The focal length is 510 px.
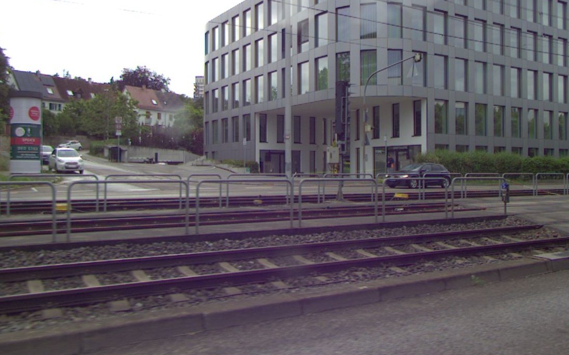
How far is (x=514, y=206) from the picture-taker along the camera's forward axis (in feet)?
46.7

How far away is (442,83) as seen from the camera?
1685 inches

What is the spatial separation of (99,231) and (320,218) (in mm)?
4356

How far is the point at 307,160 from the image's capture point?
180 ft

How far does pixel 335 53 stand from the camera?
4099 cm

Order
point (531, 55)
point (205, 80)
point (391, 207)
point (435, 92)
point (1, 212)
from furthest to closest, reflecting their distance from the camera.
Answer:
point (205, 80) → point (531, 55) → point (435, 92) → point (391, 207) → point (1, 212)

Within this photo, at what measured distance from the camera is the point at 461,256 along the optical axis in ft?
25.8

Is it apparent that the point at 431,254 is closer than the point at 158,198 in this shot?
Yes

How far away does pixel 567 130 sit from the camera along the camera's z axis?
172 feet

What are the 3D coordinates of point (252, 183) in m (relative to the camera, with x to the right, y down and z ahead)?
(-1.68, 0.28, 26.55)

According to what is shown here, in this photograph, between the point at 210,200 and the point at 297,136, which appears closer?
the point at 210,200

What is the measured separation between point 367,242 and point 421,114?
3405 cm

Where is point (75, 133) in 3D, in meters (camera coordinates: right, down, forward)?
(-32.11, -6.54, 76.07)

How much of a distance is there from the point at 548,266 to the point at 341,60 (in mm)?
35214

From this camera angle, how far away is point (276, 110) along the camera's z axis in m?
51.6

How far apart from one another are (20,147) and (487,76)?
124 feet

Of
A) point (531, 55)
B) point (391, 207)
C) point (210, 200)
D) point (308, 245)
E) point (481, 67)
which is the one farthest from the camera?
point (531, 55)

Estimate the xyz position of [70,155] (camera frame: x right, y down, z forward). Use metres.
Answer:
(-13.34, -1.31, 30.88)

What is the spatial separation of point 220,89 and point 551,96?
1330 inches

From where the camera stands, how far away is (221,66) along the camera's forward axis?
57.3 m

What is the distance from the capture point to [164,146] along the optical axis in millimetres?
66173

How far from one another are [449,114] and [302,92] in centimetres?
1226

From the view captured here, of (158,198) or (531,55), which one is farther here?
(531,55)
